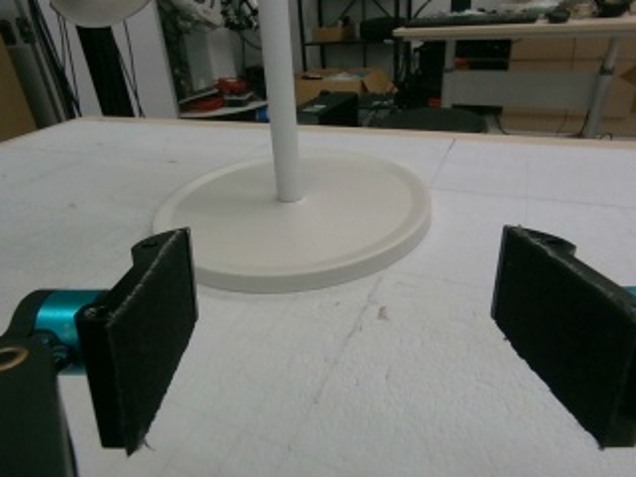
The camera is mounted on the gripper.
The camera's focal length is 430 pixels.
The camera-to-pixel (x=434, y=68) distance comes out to 101.9 inches.
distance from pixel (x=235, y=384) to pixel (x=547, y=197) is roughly 10.5 inches
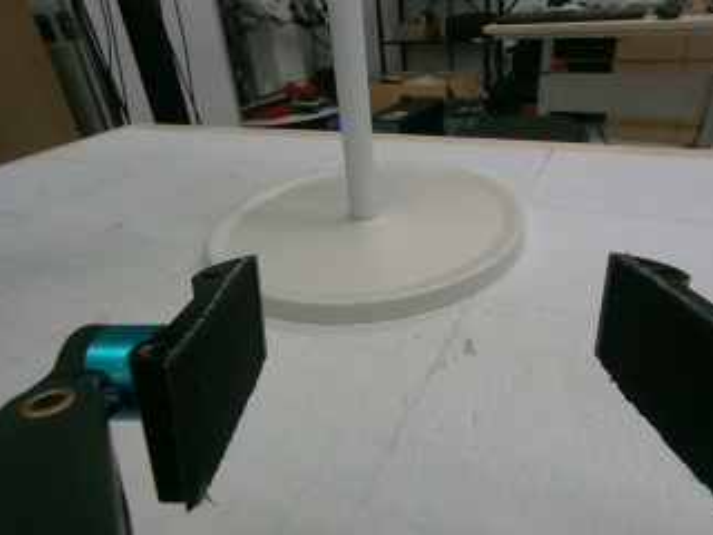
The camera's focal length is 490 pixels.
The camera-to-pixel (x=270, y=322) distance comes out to 10.0 inches.
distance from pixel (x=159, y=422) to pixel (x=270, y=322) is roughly 7.4 inches
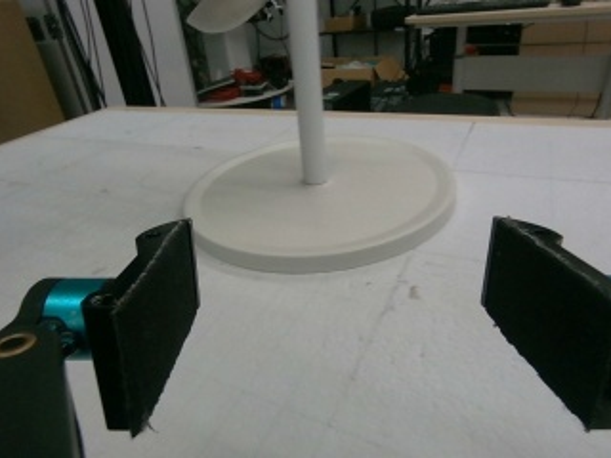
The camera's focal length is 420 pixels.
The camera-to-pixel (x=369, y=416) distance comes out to 6.4 inches.
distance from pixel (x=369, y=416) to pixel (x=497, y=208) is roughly 7.3 inches
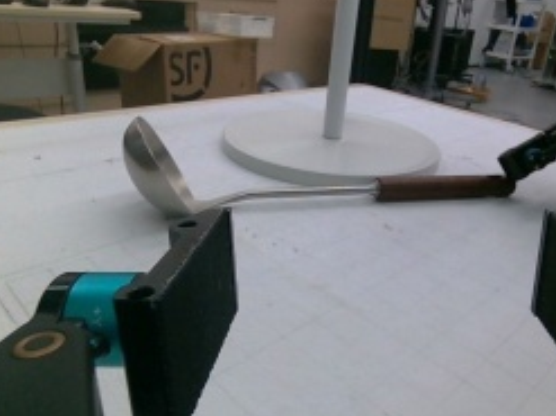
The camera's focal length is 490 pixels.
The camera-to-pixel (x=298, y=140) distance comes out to 18.2 inches.
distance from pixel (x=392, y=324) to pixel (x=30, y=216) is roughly 9.2 inches
